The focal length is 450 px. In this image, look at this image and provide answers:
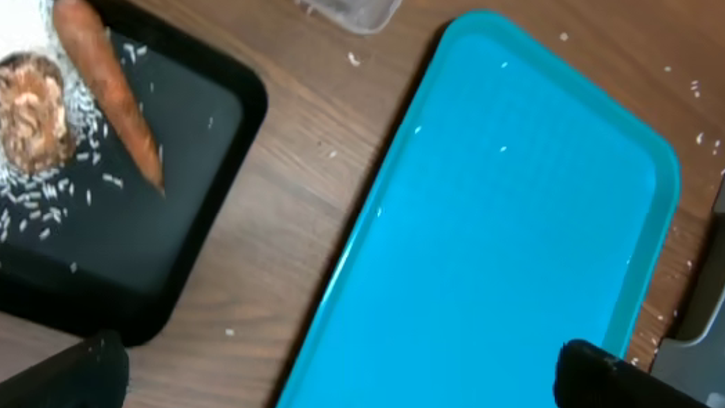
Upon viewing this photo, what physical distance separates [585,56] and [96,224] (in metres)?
0.45

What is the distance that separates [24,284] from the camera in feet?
0.87

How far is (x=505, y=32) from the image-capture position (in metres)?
0.38

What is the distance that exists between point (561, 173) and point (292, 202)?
10.01 inches

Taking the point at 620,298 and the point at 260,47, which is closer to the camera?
the point at 260,47

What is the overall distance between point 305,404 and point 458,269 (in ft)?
0.53

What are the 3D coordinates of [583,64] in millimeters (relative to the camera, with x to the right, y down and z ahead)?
(212, -135, 437)

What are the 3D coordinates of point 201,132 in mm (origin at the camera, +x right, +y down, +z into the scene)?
(-111, -49, 303)

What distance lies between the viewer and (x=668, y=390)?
7.2 centimetres

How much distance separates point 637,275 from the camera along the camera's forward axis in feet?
1.48

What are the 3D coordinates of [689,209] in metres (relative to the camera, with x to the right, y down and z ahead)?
(0.353, 0.006, 0.496)

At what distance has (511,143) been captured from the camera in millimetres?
401

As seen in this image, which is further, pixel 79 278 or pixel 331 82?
pixel 331 82

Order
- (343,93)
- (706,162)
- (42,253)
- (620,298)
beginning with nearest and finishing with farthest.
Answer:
(42,253)
(343,93)
(620,298)
(706,162)

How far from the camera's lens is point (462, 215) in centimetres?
38.4

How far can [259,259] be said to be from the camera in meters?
0.32

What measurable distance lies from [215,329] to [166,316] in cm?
3.5

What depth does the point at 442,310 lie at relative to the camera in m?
0.38

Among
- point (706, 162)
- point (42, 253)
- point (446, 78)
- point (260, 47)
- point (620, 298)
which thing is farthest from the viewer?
point (706, 162)

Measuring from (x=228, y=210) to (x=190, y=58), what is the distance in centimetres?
10.7

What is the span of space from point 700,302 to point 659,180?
0.449 feet

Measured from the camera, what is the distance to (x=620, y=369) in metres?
0.08

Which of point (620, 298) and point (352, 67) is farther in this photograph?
point (620, 298)
